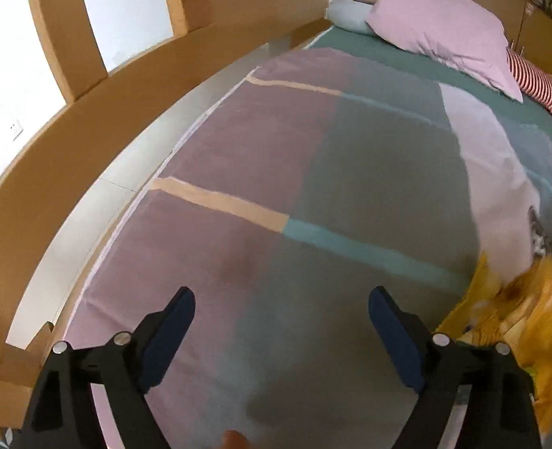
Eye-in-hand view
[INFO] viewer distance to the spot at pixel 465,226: 158 millimetres
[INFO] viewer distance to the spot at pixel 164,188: 190 millimetres
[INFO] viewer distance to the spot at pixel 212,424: 98 millimetres
